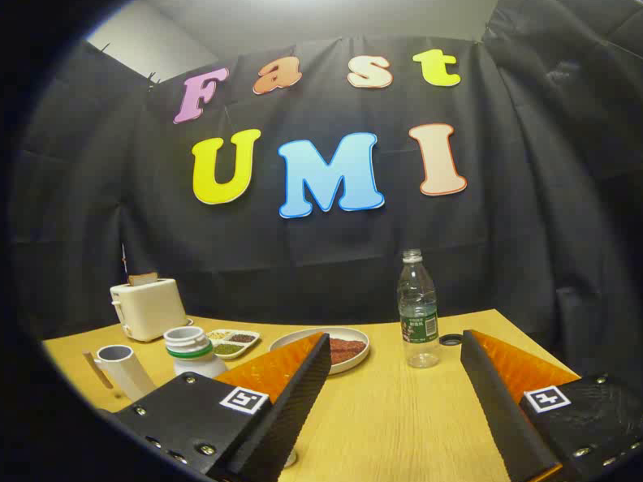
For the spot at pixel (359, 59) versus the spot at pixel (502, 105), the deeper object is the spot at pixel (359, 59).
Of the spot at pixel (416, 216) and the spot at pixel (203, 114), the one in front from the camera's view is the spot at pixel (416, 216).
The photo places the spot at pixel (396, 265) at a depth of 77 centimetres.
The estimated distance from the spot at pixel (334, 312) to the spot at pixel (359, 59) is 110 centimetres.
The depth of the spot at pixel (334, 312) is 82 centimetres.
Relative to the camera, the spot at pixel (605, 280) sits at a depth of 40 centimetres.
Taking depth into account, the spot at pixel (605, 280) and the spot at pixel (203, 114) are 169 centimetres apart.
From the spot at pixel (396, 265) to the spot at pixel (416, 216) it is 18 centimetres.
